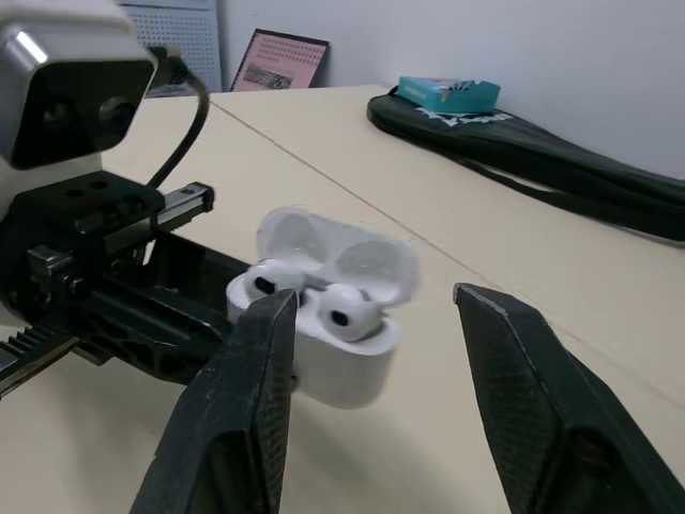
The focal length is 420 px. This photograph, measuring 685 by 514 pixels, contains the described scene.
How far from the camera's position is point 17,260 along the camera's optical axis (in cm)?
12.1

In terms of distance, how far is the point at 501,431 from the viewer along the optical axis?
0.077 metres

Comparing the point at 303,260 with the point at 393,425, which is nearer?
the point at 303,260

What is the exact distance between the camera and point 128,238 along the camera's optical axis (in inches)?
5.44

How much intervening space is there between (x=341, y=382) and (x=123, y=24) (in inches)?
4.56

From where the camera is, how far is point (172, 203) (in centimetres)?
16.4

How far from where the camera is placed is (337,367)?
107mm

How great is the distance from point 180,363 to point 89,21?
0.306ft

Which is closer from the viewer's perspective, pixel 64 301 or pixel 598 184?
pixel 64 301

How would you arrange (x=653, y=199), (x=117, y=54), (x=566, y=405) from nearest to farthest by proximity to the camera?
(x=566, y=405), (x=117, y=54), (x=653, y=199)

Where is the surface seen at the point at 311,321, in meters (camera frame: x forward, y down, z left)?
(0.107, 0.016, 0.008)

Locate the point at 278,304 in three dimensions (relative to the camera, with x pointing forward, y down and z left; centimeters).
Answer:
(9.9, 1.1, 1.5)

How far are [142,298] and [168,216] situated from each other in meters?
0.047

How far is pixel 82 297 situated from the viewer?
4.79 inches

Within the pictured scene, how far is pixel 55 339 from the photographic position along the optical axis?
0.405ft

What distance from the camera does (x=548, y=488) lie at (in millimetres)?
64

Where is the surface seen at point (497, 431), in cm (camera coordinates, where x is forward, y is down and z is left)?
(8.0, 3.3, -2.9)

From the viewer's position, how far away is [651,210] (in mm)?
420

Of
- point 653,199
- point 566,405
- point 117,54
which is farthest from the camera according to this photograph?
point 653,199

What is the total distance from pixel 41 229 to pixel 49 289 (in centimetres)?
1.8

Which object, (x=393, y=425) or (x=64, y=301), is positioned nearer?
(x=64, y=301)

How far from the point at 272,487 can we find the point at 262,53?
4.013ft
